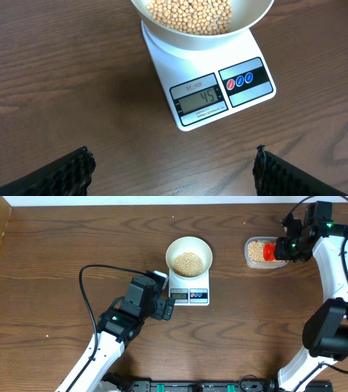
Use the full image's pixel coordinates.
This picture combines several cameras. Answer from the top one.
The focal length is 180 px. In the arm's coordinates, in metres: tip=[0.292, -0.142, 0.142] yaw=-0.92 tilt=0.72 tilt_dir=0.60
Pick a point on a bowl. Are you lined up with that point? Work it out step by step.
Bowl: at (202, 24)
Where the gripper would land if it went straight down: (168, 151)
Gap right in the image ~ 0.041 m
Gap up in the image ~ 0.164 m
Image right, in the arm's axes = (cos(yaw), sin(yaw)) = (cos(-0.92), sin(-0.92)) = (0.606, -0.796)
Image up, in the arm's axes = (-sin(yaw), cos(yaw)) = (0.796, 0.606)
Move = gap right * image right + gap up * image up = 0.041 * (0.606, -0.796) + 0.164 * (0.796, 0.606) = (0.155, 0.067) m
New position = tip + move = (0.292, -0.142) + (0.155, 0.067) = (0.447, -0.075) m
Length of the move = sqrt(0.155**2 + 0.067**2) = 0.169 m
Lined up (within 0.02 m)? 0.169 >= 0.02, so no
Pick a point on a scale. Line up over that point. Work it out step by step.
Scale: at (209, 92)
Where the gripper would land if it went straight down: (168, 151)
Gap right in the image ~ 0.054 m
Gap up in the image ~ 0.078 m
Image right, in the arm's axes = (cos(yaw), sin(yaw)) = (cos(-0.92), sin(-0.92)) = (0.606, -0.796)
Image up, in the arm's axes = (-sin(yaw), cos(yaw)) = (0.796, 0.606)
Move = gap right * image right + gap up * image up = 0.054 * (0.606, -0.796) + 0.078 * (0.796, 0.606) = (0.095, 0.004) m
New position = tip + move = (0.292, -0.142) + (0.095, 0.004) = (0.387, -0.138) m
Length of the move = sqrt(0.095**2 + 0.004**2) = 0.095 m
Lined up to begin with (within 0.02 m)? 0.095 >= 0.02, so no
